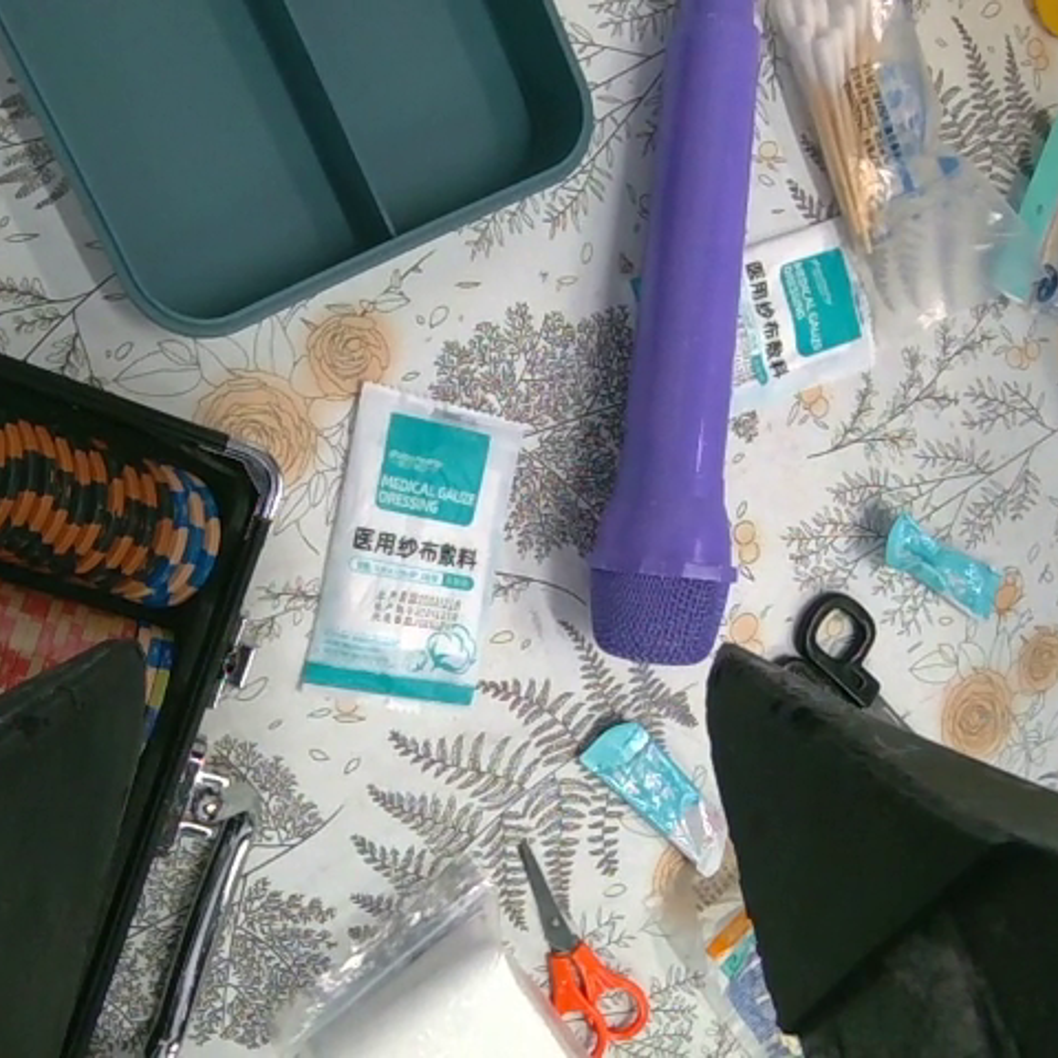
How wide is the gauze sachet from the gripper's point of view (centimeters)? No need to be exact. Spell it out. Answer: six centimetres
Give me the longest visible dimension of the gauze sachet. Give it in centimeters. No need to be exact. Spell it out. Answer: ten centimetres
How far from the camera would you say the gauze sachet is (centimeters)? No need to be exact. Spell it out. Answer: thirty-two centimetres
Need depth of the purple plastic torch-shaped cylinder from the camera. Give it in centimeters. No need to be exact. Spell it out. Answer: thirty centimetres
